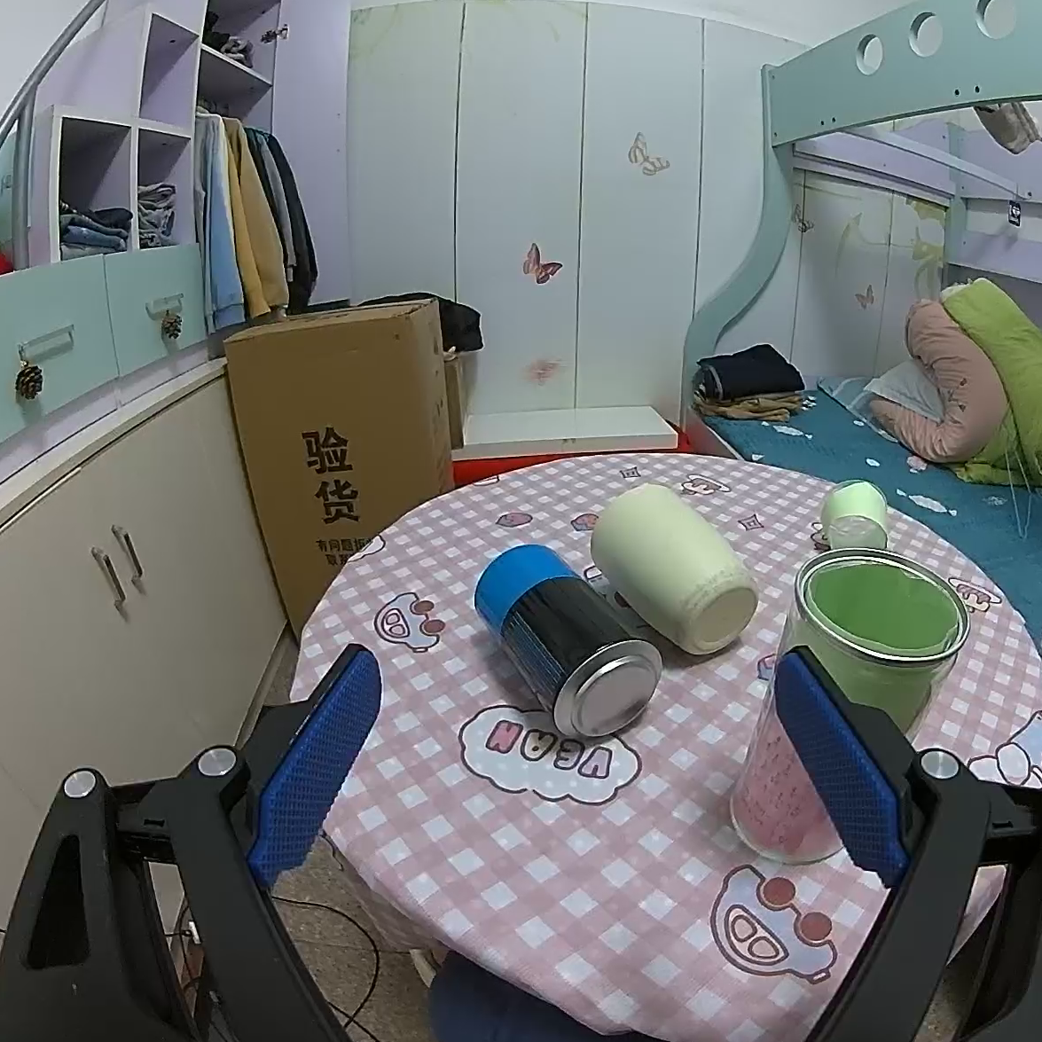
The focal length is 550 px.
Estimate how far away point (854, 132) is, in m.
1.14
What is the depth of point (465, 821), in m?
0.23
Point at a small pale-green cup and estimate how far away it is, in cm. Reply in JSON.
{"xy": [854, 513], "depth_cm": 40.7}
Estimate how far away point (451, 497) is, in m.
0.55
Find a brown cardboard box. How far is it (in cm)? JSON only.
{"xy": [348, 451], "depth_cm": 109.5}
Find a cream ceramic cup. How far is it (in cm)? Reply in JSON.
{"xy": [672, 571], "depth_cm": 32.0}
